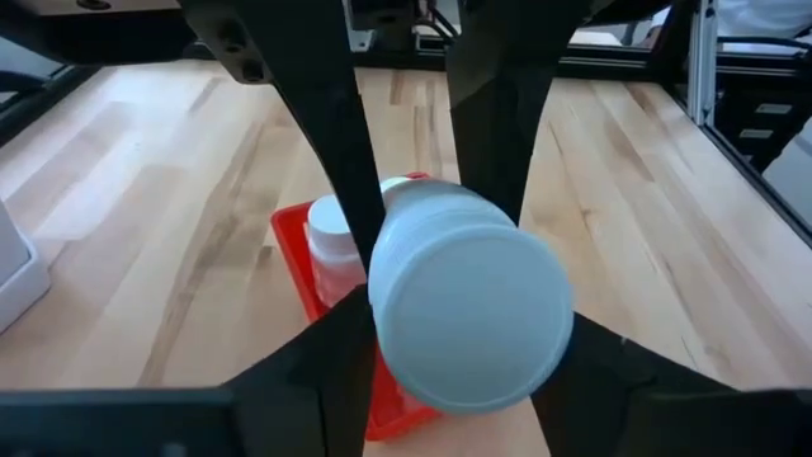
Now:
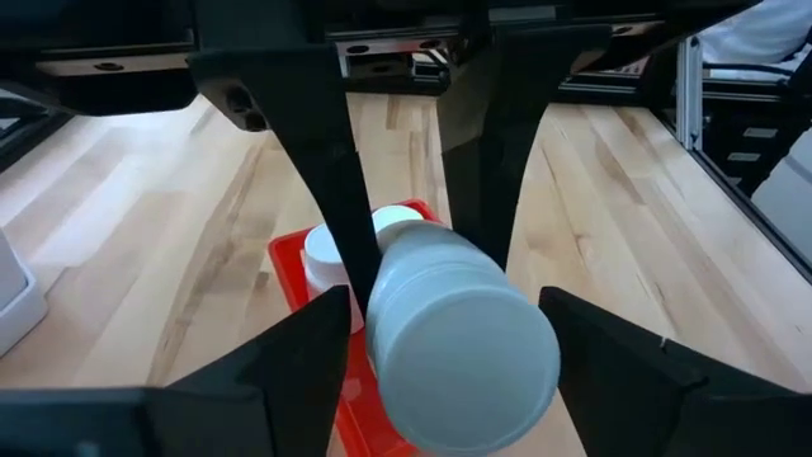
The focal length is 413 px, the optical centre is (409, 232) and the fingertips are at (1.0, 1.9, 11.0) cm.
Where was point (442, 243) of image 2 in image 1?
[449, 193]
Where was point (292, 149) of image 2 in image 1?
[291, 93]
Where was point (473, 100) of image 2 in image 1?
[486, 47]
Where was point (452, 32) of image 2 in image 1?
out of view
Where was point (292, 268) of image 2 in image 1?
[295, 241]
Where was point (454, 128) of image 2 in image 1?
[465, 80]
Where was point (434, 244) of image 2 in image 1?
[441, 194]
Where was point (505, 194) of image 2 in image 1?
[519, 144]
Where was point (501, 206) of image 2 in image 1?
[514, 156]
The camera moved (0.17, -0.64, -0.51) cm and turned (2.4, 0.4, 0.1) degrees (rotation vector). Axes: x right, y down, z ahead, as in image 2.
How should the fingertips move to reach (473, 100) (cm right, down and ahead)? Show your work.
In image 1: (486, 47)
Lens distortion: small
Without the rotation = (486, 47) rotated by (-2.4, -0.4, -0.1) degrees = (481, 67)
Disparity in y = 67 − 100 = -33 px
Pixels from centre = 67 − 232 = -165 px
Depth = (focal length × move down − pixels from centre × move ahead) / disparity = (413 × (-0.64) − (-165) × (-0.51)) / (-33) = (-264.32 − 84.15) / (-33) = -348.47 / (-33) = 10.6 cm
Right of the camera = (x − centre x) × depth / focal length = (473 − 409) × 10.6 / 413 = 1.6 cm
Down from the camera = (y − centre y) × depth / focal length = (100 − 232) × 10.6 / 413 = -3.4 cm
From the fingertips = (right, down, depth) − fingertips = (1.6, -3.4, 10.6) − (1.0, 1.9, 11.0) = (0.6, -5.3, -0.4) cm
Between the fingers? no
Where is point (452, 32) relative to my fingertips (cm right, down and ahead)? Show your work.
In image 1: out of view, so can't triangulate
Estimated depth ≈ 10.9 cm
Right of the camera = (x − centre x) × depth / focal length = (452 − 409) × 10.9 / 413 = 1.1 cm
Down from the camera = (y − centre y) × depth / focal length = (32 − 232) × 10.9 / 413 = -5.3 cm
From the fingertips = (right, down, depth) − fingertips = (1.1, -5.3, 10.9) − (1.0, 1.9, 11.0) = (0.1, -7.2, -0.1) cm
Between the fingers? no
